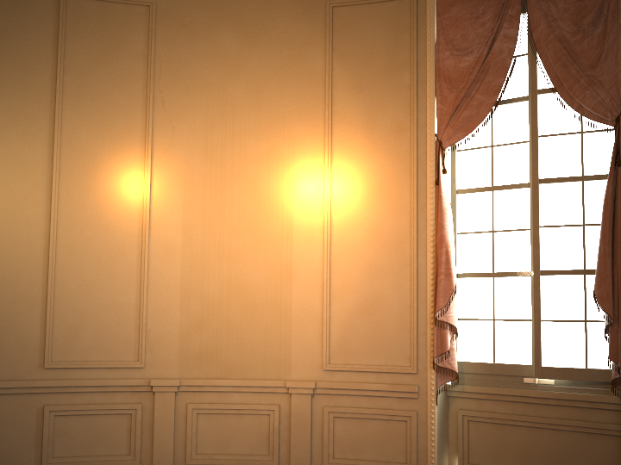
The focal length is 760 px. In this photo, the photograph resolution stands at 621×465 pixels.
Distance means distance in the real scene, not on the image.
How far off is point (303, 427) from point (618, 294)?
7.81 feet

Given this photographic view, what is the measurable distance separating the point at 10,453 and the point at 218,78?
3.13 m

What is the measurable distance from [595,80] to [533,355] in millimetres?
1857

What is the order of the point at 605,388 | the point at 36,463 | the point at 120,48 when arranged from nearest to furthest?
the point at 605,388 → the point at 36,463 → the point at 120,48

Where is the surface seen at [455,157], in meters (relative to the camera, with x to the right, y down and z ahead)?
(1.08, -0.56, 5.71)

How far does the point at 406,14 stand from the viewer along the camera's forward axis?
5.74 meters

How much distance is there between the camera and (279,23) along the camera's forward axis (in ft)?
19.6

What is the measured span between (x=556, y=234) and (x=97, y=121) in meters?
3.41

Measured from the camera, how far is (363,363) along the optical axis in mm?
5569

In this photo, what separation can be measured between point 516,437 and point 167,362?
8.37ft

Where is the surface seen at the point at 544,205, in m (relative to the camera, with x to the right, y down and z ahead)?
(1.58, -0.18, 5.18)

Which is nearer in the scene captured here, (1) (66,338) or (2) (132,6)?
(1) (66,338)

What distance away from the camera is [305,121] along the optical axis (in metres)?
5.87

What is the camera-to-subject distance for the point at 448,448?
18.2 ft

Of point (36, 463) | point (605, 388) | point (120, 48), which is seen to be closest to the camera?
point (605, 388)

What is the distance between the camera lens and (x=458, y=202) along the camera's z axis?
224 inches

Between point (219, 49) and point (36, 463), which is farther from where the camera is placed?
point (219, 49)

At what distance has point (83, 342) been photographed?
5550 mm

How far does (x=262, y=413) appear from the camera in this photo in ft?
18.5

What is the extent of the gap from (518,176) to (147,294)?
2840 millimetres

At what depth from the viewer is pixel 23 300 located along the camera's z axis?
17.8 feet

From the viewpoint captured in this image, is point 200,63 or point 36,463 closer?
point 36,463

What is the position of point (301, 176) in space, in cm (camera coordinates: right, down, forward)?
(-7, -42, 582)
